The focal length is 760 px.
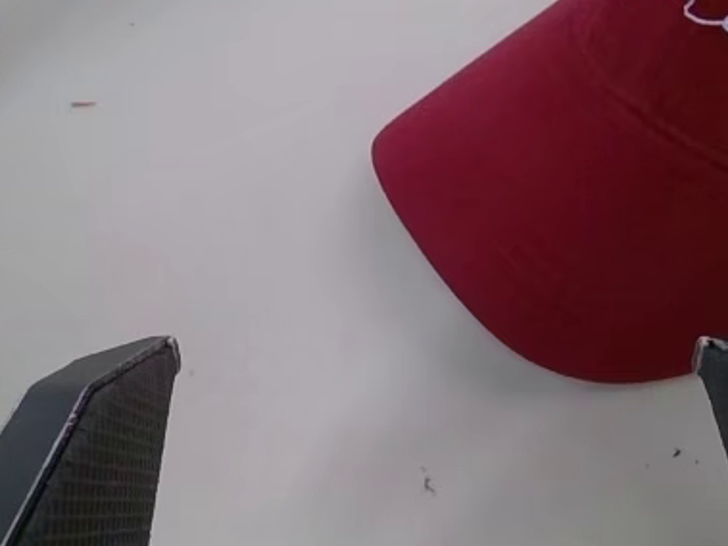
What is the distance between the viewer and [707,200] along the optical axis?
0.179 meters

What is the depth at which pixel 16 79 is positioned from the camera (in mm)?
347

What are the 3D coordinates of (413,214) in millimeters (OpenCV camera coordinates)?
(15, -18, 238)

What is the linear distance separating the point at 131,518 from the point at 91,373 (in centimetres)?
1.6

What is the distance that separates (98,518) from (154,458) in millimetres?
19

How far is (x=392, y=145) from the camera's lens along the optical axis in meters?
0.252

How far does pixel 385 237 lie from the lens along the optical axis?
25.0 cm

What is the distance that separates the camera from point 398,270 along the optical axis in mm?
240

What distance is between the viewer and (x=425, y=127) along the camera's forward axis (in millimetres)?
247

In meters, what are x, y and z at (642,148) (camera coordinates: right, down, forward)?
(0.067, -0.030, 0.187)

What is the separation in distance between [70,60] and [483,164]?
0.222 metres

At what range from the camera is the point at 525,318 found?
21.0cm

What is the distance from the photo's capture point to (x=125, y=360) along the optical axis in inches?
3.26

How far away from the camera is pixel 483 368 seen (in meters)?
0.213

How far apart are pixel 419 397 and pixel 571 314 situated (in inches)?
1.84

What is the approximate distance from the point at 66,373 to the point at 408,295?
0.525 feet

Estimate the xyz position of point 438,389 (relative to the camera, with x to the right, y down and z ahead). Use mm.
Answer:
(21, 32, 212)
